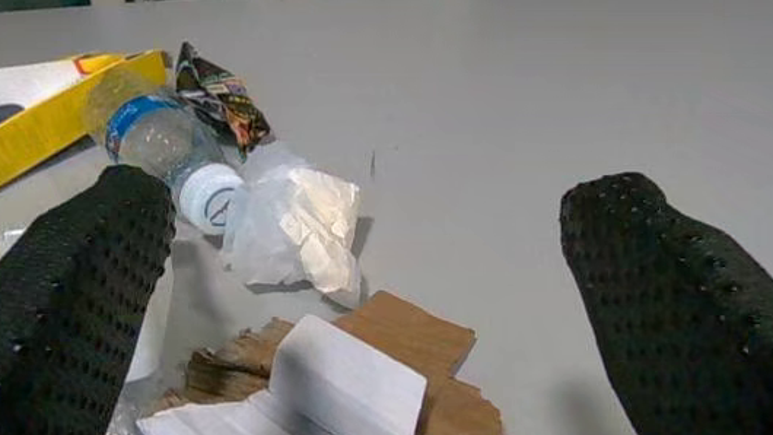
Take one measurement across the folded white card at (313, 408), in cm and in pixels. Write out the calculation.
Real span ≈ 6.7 cm
Opposite edges: (171, 408), (419, 408)
Apparent span = 419 - 171 = 248 px
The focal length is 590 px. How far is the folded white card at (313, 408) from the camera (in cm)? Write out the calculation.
Distance = focal length * real span / apparent span = 590 * 6.7 / 248 = 15.9 cm
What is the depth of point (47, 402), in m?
0.06
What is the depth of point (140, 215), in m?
0.09
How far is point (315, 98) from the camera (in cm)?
41.4
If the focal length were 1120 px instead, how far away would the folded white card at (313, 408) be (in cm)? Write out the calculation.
Distance = focal length * real span / apparent span = 1120 * 6.7 / 248 = 30.3 cm
